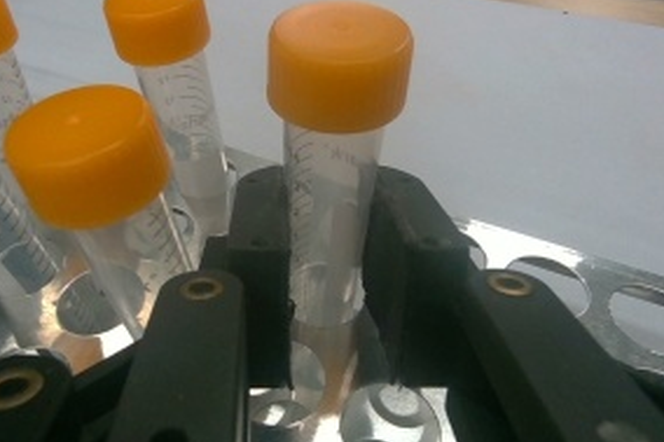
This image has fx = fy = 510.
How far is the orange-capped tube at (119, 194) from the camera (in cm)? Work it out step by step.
Real size ≈ 1.7 cm
Edges: (72, 231), (168, 156)
Size in the image = √((168 - 72)² + (231 - 156)²) = 122 px
Distance = focal length · real size / size in the image = 510 · 1.7 / 122 = 7.1 cm
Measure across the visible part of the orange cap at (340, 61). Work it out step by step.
Real size ≈ 1.9 cm
Edges: (337, 132), (343, 1)
Size in the image = √((343 - 337)² + (132 - 1)²) = 131 px
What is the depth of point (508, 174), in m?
0.254
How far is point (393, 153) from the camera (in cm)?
26.7
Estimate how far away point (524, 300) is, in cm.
7.0
